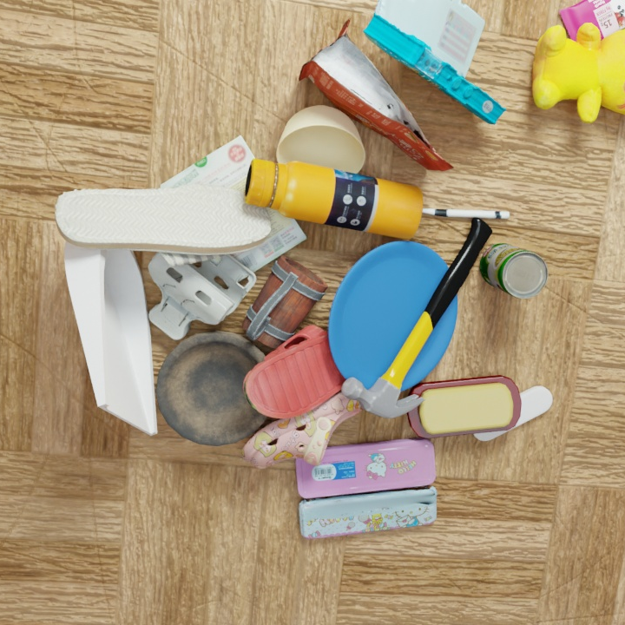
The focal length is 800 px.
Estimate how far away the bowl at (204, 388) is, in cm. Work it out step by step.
Opposite edges: (210, 331), (210, 446)
Real span ≈ 16.2 cm
Span in the image = 446 - 331 = 115 px
Distance from the camera = focal length × real span / span in the image = 800 × 16.2 / 115 = 112.7 cm
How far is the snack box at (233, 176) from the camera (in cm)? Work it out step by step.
Opposite edges: (199, 159), (267, 264)
Real span ≈ 17.4 cm
Span in the image = √((267 - 199)² + (264 - 159)²) = 125 px
Distance from the camera = focal length × real span / span in the image = 800 × 17.4 / 125 = 111.4 cm
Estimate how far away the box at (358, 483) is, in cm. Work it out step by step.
Opposite edges: (298, 492), (435, 478)
Real span ≈ 21.0 cm
Span in the image = √((435 - 298)² + (492 - 478)²) = 138 px
Distance from the camera = focal length × real span / span in the image = 800 × 21.0 / 138 = 121.7 cm
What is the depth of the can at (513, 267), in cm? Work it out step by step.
Opposite edges: (483, 254), (545, 285)
Real span ≈ 9.8 cm
Span in the image = √((545 - 483)² + (285 - 254)²) = 69 px
Distance from the camera = focal length × real span / span in the image = 800 × 9.8 / 69 = 113.6 cm
